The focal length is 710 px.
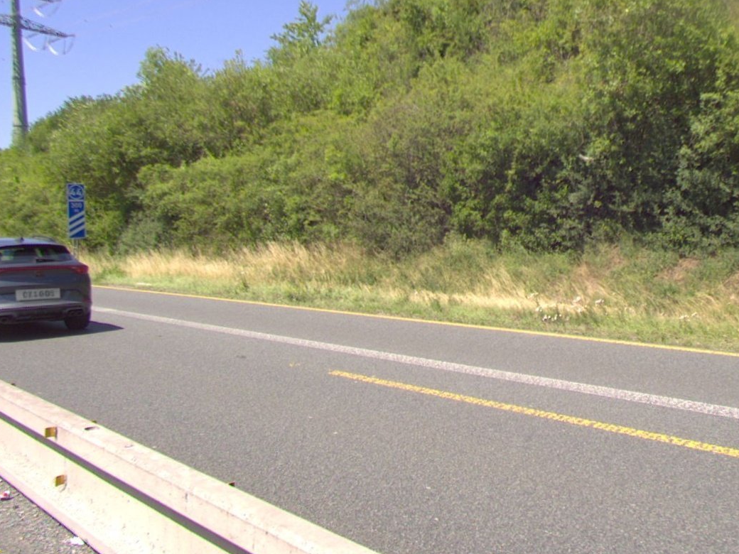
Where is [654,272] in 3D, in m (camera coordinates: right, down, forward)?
(5.20, -0.06, 12.42)

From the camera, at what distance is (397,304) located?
14.2 meters

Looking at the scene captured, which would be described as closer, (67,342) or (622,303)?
(67,342)

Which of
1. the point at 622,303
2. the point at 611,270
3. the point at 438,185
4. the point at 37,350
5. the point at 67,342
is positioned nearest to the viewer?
the point at 37,350

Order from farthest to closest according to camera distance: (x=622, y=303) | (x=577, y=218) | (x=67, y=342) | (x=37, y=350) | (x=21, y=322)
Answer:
(x=577, y=218), (x=622, y=303), (x=67, y=342), (x=37, y=350), (x=21, y=322)

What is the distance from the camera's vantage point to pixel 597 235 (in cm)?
1379

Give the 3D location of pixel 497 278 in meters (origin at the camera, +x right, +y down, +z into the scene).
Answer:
(2.73, 0.04, 14.93)

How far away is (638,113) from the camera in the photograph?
12133mm

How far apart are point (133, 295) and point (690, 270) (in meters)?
9.03

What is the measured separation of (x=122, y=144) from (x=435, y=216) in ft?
57.3

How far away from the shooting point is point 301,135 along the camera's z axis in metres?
22.4

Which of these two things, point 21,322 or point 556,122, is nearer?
point 21,322

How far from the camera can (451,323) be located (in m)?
11.9

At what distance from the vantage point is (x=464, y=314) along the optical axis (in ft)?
40.9

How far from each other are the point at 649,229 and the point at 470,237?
15.5 ft

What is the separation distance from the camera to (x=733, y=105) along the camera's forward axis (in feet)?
34.0

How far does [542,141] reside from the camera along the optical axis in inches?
532

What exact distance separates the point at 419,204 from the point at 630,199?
616 cm

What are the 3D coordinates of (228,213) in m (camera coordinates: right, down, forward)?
(-4.62, -2.08, 24.47)

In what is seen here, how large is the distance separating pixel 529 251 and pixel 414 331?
5381mm

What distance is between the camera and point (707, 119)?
11480mm

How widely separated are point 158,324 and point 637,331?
8.09 meters

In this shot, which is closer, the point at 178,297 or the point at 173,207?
the point at 178,297
